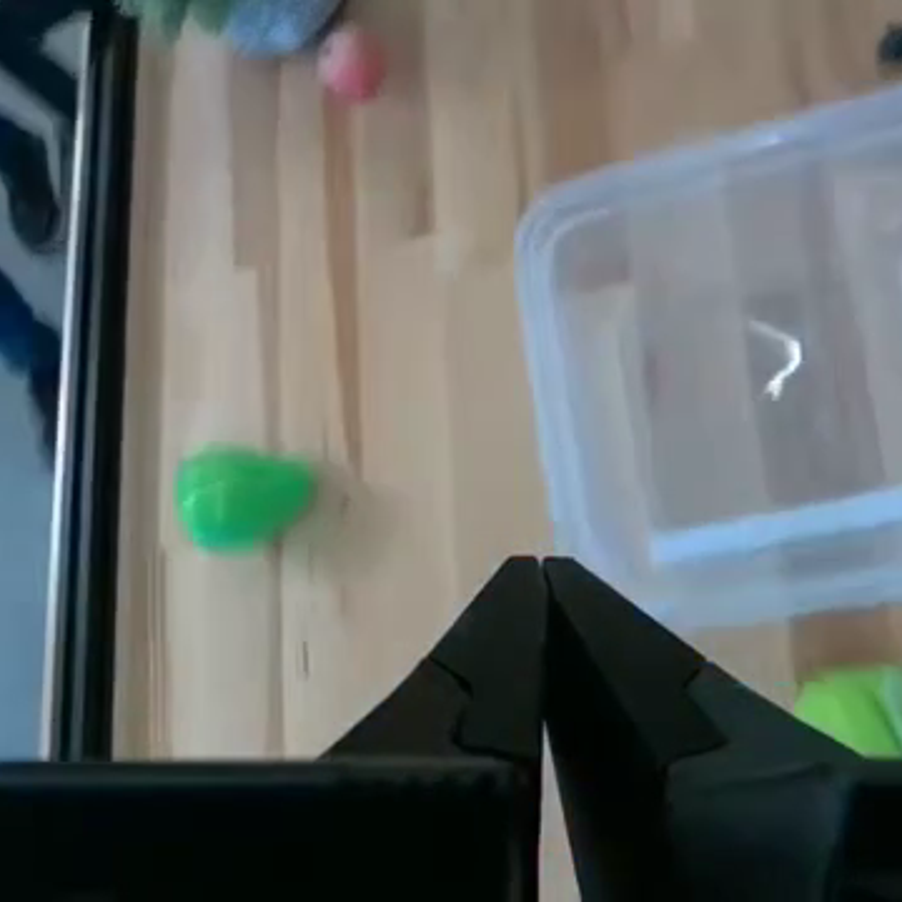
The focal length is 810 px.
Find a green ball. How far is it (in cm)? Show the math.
Position in the image: (241, 489)
Edges: (176, 499), (311, 499)
Span in pixels = 311 − 176 = 135 px
Actual span ≈ 6.1 cm
Distance = focal length × actual span ÷ span in pixels = 810 × 6.1 ÷ 135 = 36.6 cm
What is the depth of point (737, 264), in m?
0.358
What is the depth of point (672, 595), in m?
0.337
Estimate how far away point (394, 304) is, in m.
0.408
